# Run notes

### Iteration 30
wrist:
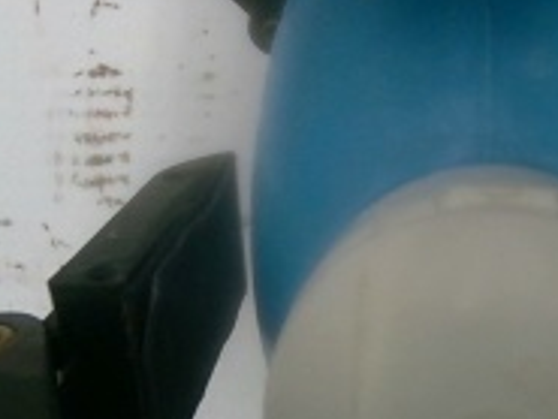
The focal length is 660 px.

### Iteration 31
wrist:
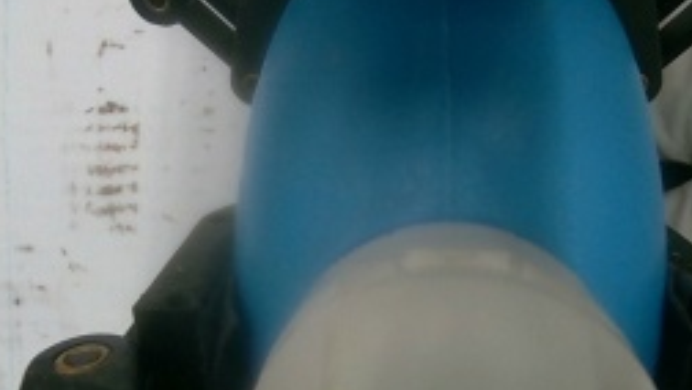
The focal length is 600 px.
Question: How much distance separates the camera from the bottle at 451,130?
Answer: roughly 68 mm

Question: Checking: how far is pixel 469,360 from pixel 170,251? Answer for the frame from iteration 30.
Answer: roughly 59 mm

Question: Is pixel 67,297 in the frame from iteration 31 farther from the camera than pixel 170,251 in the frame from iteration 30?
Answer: yes

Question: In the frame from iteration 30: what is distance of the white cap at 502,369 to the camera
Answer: roughly 51 mm

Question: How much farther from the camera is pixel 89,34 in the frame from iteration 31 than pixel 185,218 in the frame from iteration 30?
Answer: 225 mm

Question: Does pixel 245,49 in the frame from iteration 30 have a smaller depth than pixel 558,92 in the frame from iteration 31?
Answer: no

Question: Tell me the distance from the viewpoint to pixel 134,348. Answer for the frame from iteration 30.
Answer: roughly 92 mm

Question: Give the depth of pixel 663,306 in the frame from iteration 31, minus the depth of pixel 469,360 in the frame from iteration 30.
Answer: 28 mm

